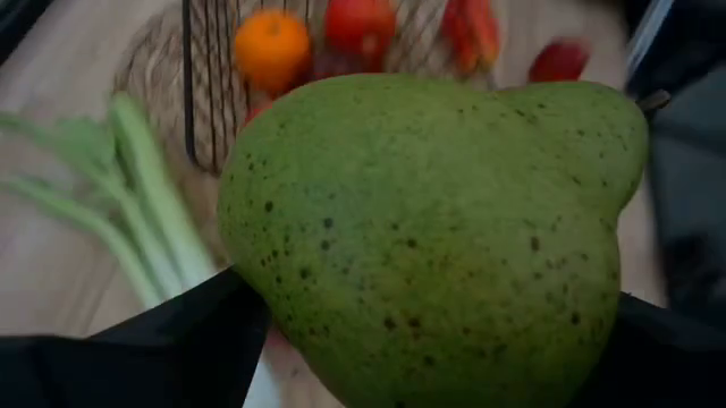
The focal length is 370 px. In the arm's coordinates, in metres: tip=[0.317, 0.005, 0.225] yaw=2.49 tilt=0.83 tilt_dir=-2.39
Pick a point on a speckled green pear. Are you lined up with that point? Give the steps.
Speckled green pear: at (431, 237)
Spot straight below the gripper: (399, 271)
Gap right in the image ≈ -0.008 m, after correcting for the viewing angle (in raw pixels, the point is right of the landing spot)
Gap up in the image ≈ -0.009 m, after correcting for the viewing angle (in raw pixels, the point is above the landing spot)
Image right, in the arm's axes = (cos(yaw), sin(yaw)) = (cos(2.49), sin(2.49)) = (-0.795, 0.606)
Image up, in the arm's axes = (-sin(yaw), cos(yaw)) = (-0.606, -0.795)
Move = gap right × image right + gap up × image up = -0.008 × (-0.795, 0.606) + (-0.009) × (-0.606, -0.795) = (0.012, 0.002) m
Goal = tip + move = (0.317, 0.005) + (0.012, 0.002) = (0.329, 0.007) m
Length of the move = √(0.012² + 0.002²) = 0.012 m
Lined up (within 0.02 m)? 0.012 < 0.02, so yes
